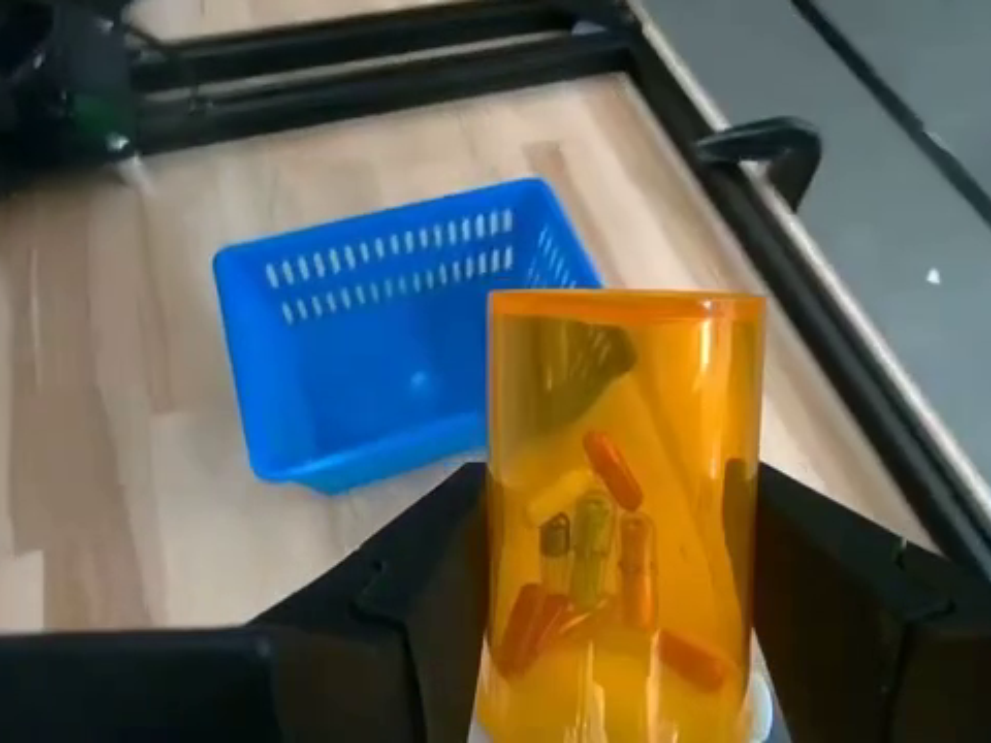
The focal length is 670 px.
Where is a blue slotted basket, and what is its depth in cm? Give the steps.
Pixel: (352, 296)
Opposite edges: (387, 211), (444, 454)
Apparent span = sqrt((444 - 387)^2 + (454 - 211)^2) = 250 px
Physical span ≈ 11.5 cm
Depth = focal length * physical span / apparent span = 670 * 11.5 / 250 = 30.8 cm
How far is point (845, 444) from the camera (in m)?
0.326
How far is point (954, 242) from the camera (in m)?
1.638
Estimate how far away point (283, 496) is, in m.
0.290
